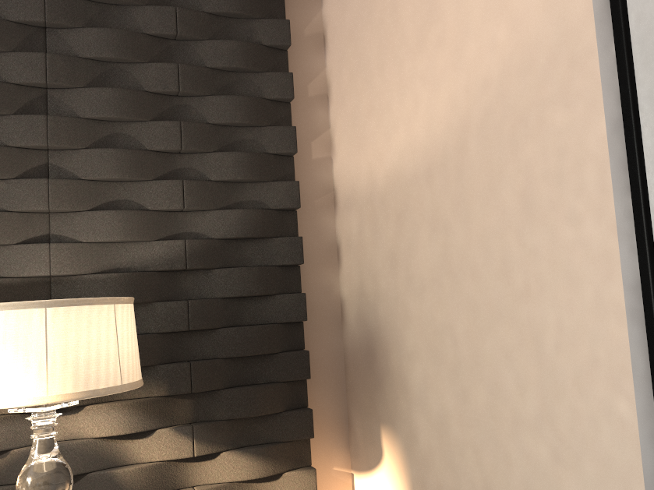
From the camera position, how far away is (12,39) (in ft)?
7.26

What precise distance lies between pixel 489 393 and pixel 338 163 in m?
1.19

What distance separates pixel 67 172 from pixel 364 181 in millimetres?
939

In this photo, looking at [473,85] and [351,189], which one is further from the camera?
[351,189]

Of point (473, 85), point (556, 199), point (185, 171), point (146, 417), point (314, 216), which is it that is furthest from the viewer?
point (314, 216)

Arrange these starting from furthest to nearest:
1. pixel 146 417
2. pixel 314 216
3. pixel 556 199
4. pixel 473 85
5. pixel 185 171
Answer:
pixel 314 216, pixel 185 171, pixel 146 417, pixel 473 85, pixel 556 199

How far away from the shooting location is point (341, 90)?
8.14 feet

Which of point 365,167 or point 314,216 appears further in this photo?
point 314,216

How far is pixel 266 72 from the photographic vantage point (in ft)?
8.12

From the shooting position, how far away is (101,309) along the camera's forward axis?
5.52 feet

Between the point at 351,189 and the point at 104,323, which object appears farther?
the point at 351,189

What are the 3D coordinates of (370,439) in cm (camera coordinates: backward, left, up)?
(-232, -15, -65)

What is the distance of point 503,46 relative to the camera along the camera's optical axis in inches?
58.6

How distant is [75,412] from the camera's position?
7.14 ft

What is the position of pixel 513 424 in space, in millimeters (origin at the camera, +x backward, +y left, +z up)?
(-1507, -415, -400)

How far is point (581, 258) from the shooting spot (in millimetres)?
1265

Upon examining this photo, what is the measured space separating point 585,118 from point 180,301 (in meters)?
1.47

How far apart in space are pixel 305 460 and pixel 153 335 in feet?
2.21

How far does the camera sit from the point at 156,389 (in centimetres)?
225

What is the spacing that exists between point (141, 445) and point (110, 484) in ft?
0.46

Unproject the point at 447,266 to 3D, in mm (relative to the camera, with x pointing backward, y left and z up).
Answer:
(-1772, -314, -57)

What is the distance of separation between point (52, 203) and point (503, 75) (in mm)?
1430

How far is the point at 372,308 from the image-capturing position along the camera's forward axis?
2268 mm
